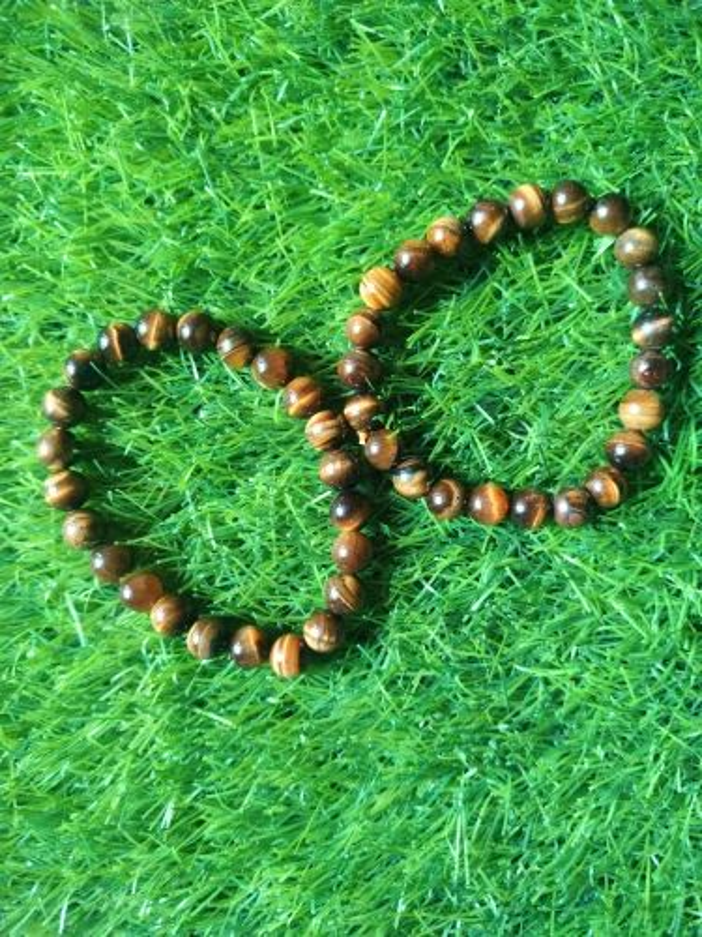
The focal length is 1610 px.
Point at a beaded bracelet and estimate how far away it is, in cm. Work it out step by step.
Location: (120, 553)
Opposite edges: (98, 340), (330, 651)
Size in the image = √((330 - 98)² + (651 - 340)²) = 388 px
Actual size ≈ 7.4 cm
Depth = focal length · actual size / size in the image = 1610 · 7.4 / 388 = 30.7 cm
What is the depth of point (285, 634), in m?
0.307
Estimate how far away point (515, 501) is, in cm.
29.6
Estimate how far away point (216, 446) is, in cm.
31.1
